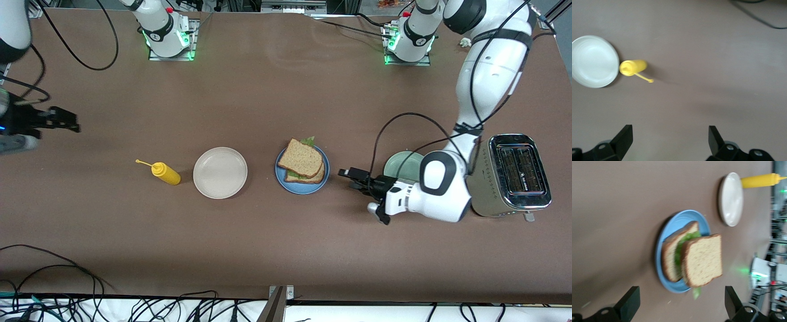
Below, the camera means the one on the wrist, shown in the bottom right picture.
<question>the plate located at (659, 256) less than 200 mm from the end effector fingertips
(Y/N)</question>
<answer>Y.</answer>
<question>how far are the fingertips from the top slice located at (703, 261)? Measure in mm. Tell me briefly.</question>
<answer>174 mm away.</answer>
